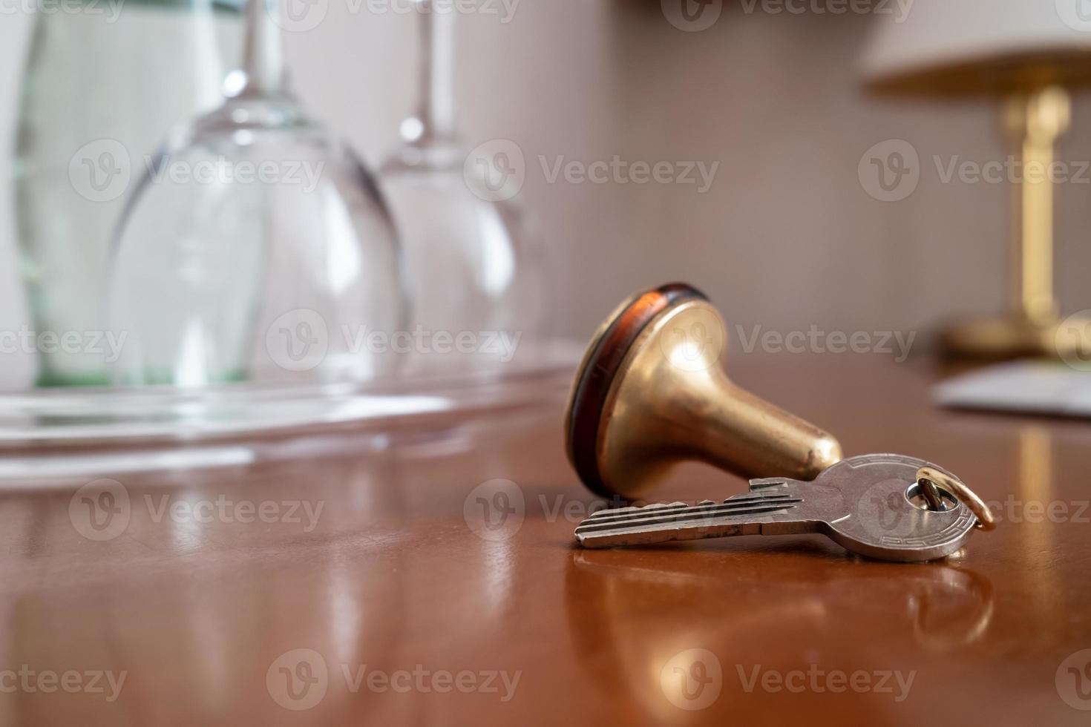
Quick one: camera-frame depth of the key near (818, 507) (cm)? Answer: 21.3 cm
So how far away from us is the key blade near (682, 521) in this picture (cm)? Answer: 21.4 cm
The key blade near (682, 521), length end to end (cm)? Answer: 3.1 cm
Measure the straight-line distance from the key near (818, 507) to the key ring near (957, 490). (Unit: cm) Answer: 1.8 cm
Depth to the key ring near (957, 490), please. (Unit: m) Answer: 0.206 m
